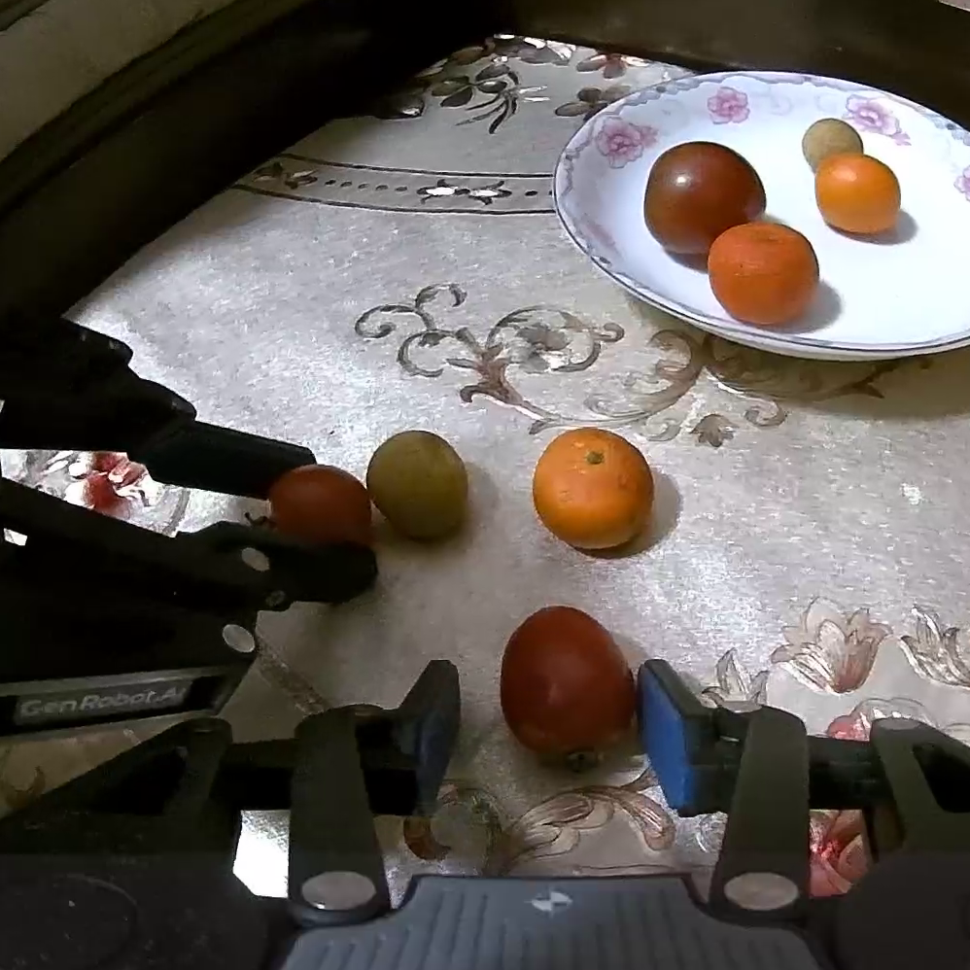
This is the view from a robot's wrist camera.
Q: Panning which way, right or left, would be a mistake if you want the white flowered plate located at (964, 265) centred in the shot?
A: left
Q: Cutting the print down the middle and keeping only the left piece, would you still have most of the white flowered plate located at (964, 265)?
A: no
